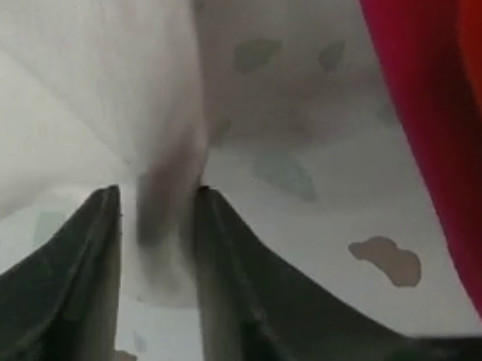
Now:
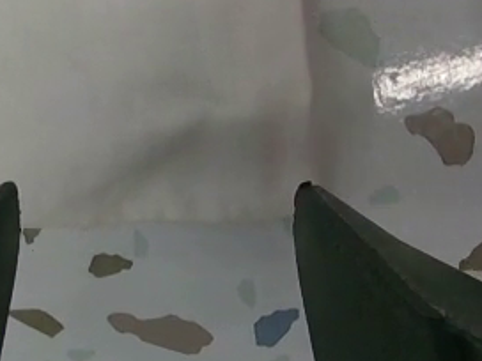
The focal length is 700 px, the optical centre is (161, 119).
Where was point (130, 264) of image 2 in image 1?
[135, 358]
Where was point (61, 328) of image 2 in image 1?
out of view
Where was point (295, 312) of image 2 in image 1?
out of view
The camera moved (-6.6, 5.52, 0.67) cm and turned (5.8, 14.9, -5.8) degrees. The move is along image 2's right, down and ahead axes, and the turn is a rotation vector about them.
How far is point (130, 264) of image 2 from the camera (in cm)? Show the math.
Same point in image 1: (135, 358)
Lens distortion: small
Without the rotation = (135, 358) rotated by (-5.8, -14.9, 5.8) degrees = (-89, 441)
Disparity in x = -89 - 130 = -219 px
Pixels from centre = -89 - 161 = -250 px
Depth = (focal length × move right - pixels from centre × move ahead) / disparity = (700 × (-6.6) - (-250) × 0.67) / (-219) = (-4620 - (-167.5)) / (-219) = -4452.5 / (-219) = 20.3 cm
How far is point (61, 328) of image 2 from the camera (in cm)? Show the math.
Same point in image 1: out of view, so can't triangulate
Depth ≈ 21.3 cm
